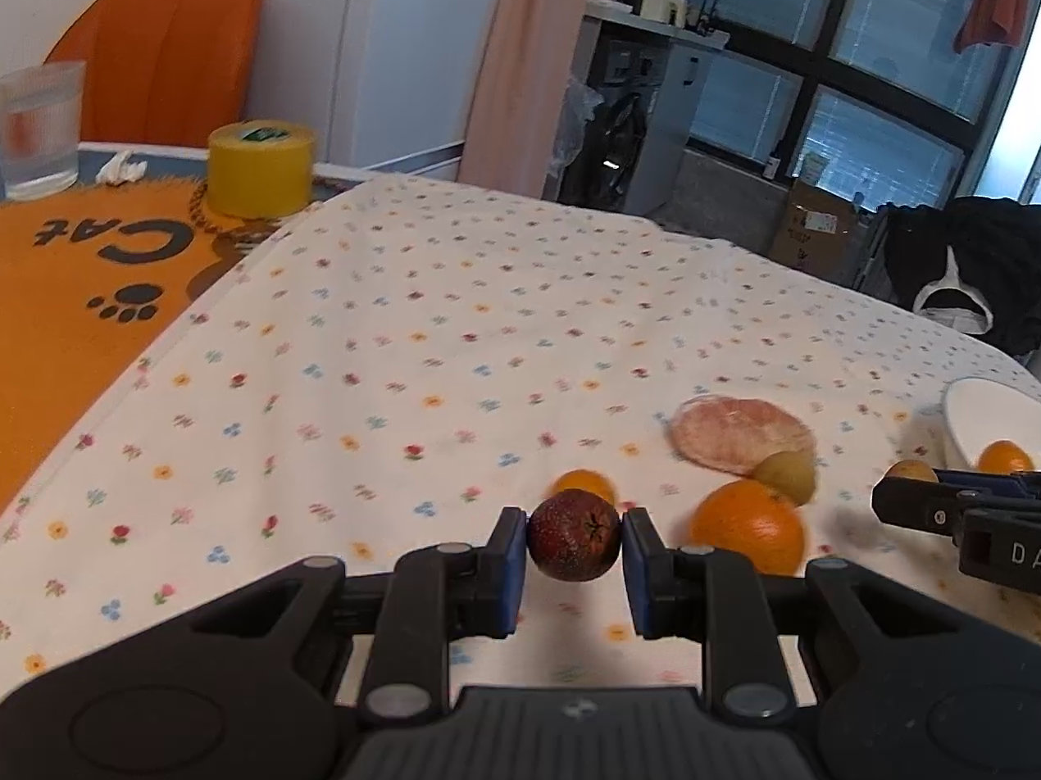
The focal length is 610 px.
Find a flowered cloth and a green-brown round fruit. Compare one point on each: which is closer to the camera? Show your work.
Flowered cloth: at (430, 350), depth ≈ 28.3 cm
Green-brown round fruit: at (572, 527), depth ≈ 14.1 cm
Depths: 14.1 < 28.3
Closer to the camera: green-brown round fruit
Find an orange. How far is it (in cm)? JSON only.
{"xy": [749, 519], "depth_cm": 20.0}
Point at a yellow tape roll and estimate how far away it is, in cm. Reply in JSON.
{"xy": [262, 160], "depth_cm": 34.3}
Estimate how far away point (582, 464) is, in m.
0.24
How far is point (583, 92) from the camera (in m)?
1.34
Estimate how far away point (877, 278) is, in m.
1.20
